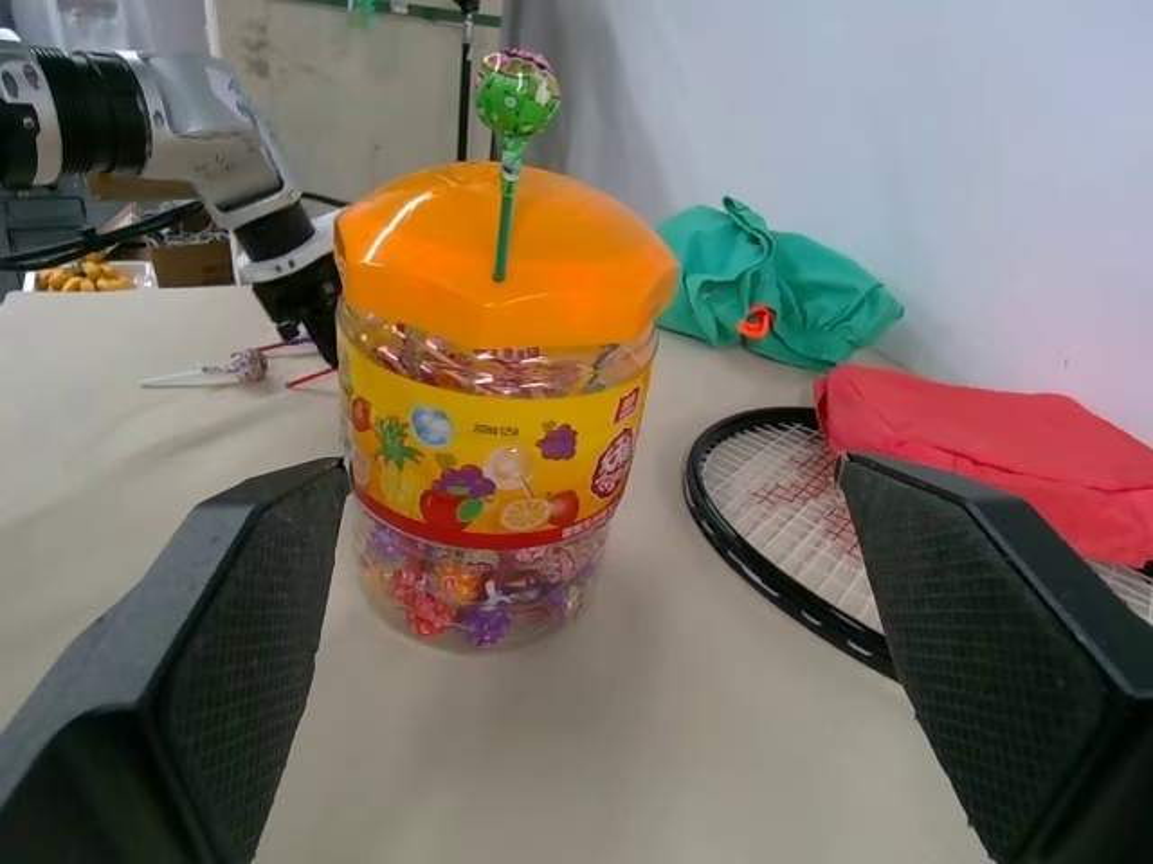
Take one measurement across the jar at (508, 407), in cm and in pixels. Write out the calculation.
Actual size ≈ 13.1 cm
Edge pixels: (344, 407), (642, 407)
Size in pixels = 642 - 344 = 298 px
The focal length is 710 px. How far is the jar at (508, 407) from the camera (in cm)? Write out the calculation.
Distance from the camera = focal length × actual size / size in pixels = 710 × 13.1 / 298 = 31.2 cm
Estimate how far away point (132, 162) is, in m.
0.354
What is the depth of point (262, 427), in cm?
48.2
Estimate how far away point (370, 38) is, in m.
1.100
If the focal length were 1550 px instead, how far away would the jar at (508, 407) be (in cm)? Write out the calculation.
Distance from the camera = focal length × actual size / size in pixels = 1550 × 13.1 / 298 = 68.1 cm
